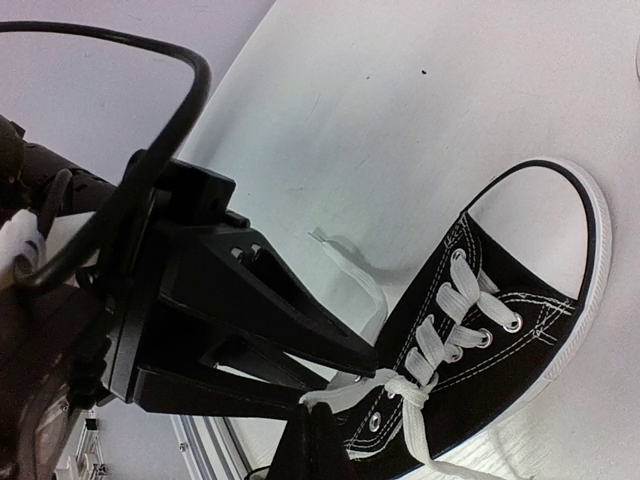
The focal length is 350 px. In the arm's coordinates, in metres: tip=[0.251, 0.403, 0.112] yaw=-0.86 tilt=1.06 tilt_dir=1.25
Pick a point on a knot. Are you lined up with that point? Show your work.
Knot: at (398, 385)
Where the gripper would land if lowered straight down: (404, 398)
Offset right in the picture ≈ -0.001 m
Offset up in the picture ≈ 0.006 m
Picture right, in the arm's axes = (cos(yaw), sin(yaw)) = (cos(-0.86), sin(-0.86)) = (0.652, -0.758)
Picture up, in the arm's axes = (-sin(yaw), cos(yaw)) = (0.758, 0.652)
Move = offset right · picture right + offset up · picture up = -0.001 · (0.652, -0.758) + 0.006 · (0.758, 0.652) = (0.004, 0.005) m
Target = tip + move = (0.251, 0.403) + (0.004, 0.005) = (0.255, 0.408) m
Length of the move = √(0.004² + 0.005²) = 0.006 m
Lined up (within 0.02 m)? 0.006 < 0.02, so yes
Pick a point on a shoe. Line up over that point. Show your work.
Shoe: at (494, 315)
Where the gripper would land if lowered straight down: (404, 398)
Offset right in the picture ≈ 0.037 m
Offset up in the picture ≈ 0.032 m
Picture right, in the arm's axes = (cos(yaw), sin(yaw)) = (cos(-0.86), sin(-0.86)) = (0.652, -0.758)
Picture up, in the arm's axes = (-sin(yaw), cos(yaw)) = (0.758, 0.652)
Move = offset right · picture right + offset up · picture up = 0.037 · (0.652, -0.758) + 0.032 · (0.758, 0.652) = (0.048, -0.007) m
Target = tip + move = (0.251, 0.403) + (0.048, -0.007) = (0.299, 0.396) m
Length of the move = √(0.048² + (-0.007)²) = 0.049 m
Lined up to begin with (within 0.02 m)? 0.049 ≥ 0.02, so no
